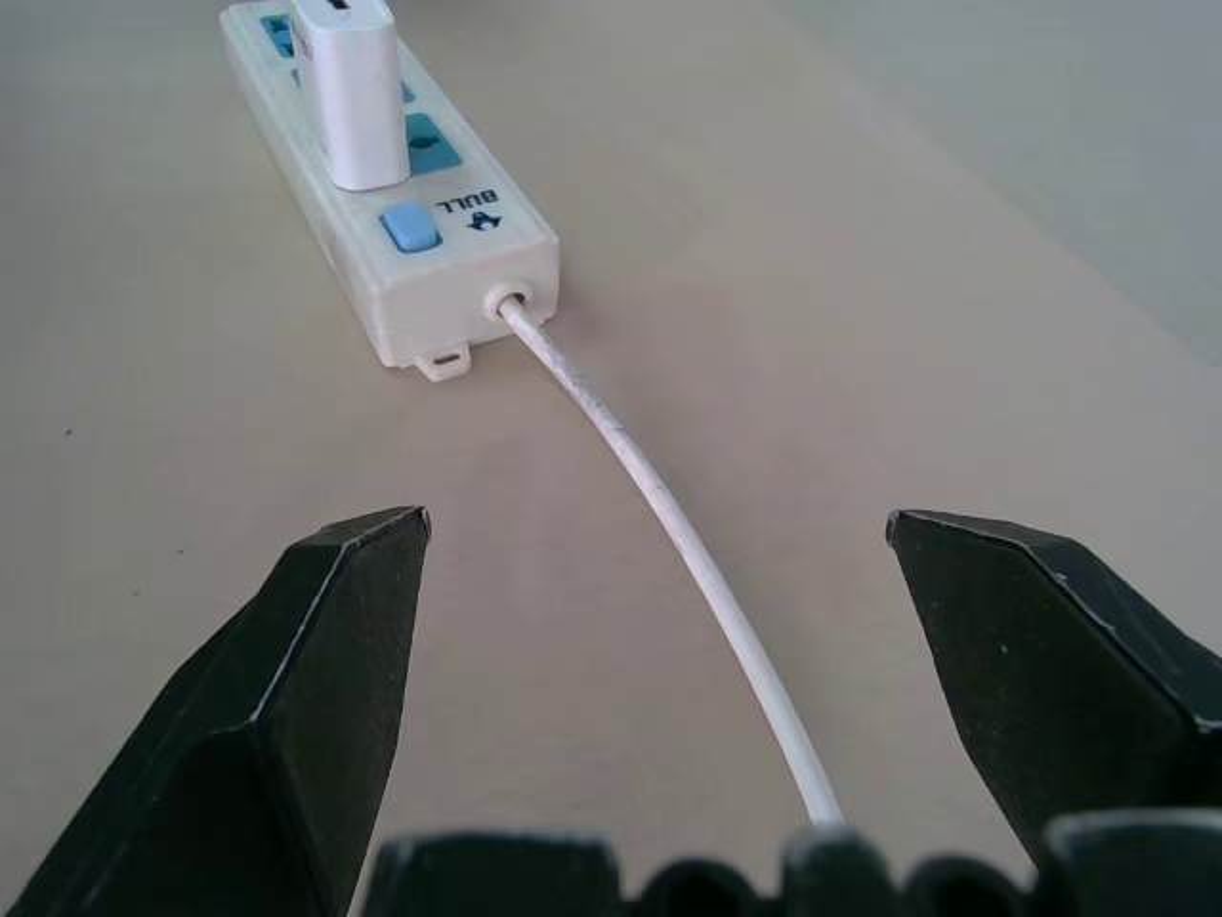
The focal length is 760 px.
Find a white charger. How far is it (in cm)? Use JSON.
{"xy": [346, 39], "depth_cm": 19.1}
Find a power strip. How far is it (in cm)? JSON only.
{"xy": [430, 249], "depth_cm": 21.0}
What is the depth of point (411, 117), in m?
0.246
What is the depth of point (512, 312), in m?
0.223
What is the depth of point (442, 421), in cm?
22.8
